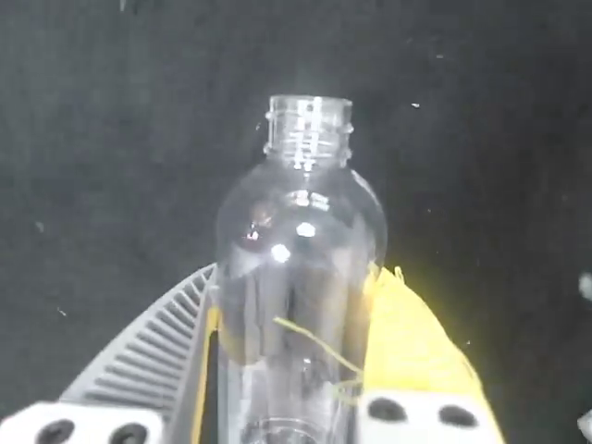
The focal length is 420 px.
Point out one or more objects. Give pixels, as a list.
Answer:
- clear uncapped bottle (301,260)

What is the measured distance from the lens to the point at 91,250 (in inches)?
5.66

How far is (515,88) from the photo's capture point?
0.407ft

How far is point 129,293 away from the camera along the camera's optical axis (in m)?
0.149

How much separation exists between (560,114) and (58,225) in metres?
0.162

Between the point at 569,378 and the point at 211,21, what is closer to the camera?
the point at 211,21

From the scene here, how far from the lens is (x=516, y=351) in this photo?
0.497 feet

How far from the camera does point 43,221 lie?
0.462 ft

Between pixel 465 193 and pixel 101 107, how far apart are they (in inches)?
4.60

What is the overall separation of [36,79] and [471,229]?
0.144 m

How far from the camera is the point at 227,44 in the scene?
0.122 meters

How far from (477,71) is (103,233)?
128mm

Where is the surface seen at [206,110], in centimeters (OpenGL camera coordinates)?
(-2.4, 3.2, -12.8)

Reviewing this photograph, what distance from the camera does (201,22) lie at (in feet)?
0.396

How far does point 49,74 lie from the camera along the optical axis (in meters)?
0.126

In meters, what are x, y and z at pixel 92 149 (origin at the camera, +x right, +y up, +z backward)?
(-0.061, 0.021, -0.133)

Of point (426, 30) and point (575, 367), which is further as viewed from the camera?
point (575, 367)
